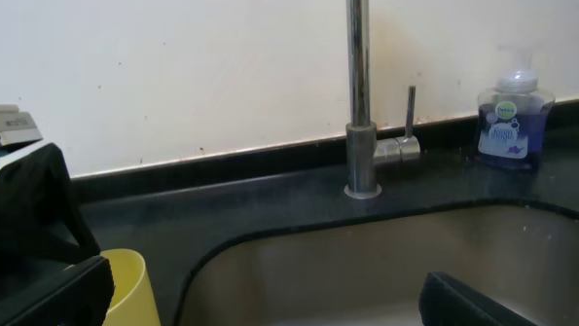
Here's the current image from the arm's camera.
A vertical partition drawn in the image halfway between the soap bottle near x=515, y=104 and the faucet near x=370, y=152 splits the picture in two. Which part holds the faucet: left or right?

Left

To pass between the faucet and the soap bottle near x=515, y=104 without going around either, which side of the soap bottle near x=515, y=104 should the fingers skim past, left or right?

Left

